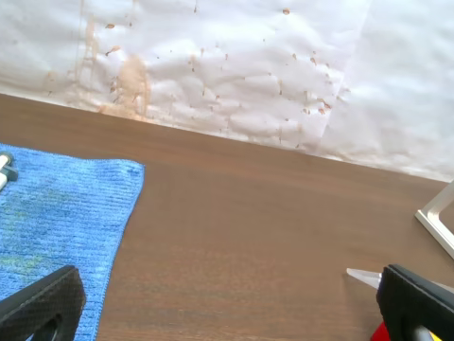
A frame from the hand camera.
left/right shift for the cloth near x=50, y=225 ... 7.5 inches left
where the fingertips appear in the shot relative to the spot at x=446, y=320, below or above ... above
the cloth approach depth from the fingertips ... 6.8 inches
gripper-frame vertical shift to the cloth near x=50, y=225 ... 4.6 inches down
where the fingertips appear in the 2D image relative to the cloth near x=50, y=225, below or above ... below
